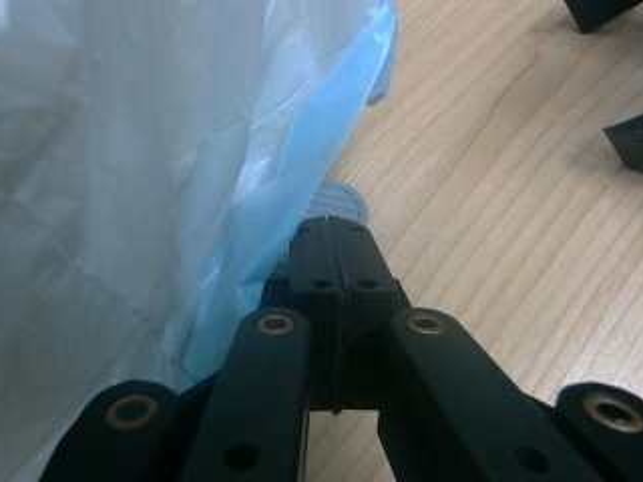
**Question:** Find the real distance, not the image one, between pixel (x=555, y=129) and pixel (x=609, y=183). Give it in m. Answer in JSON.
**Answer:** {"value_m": 0.029}

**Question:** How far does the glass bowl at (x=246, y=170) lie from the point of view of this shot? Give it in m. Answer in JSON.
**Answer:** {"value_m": null}

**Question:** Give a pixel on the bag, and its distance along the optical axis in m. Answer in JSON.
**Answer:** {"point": [63, 201], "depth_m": 0.159}

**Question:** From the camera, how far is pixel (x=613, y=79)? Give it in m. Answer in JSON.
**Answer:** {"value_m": 0.193}

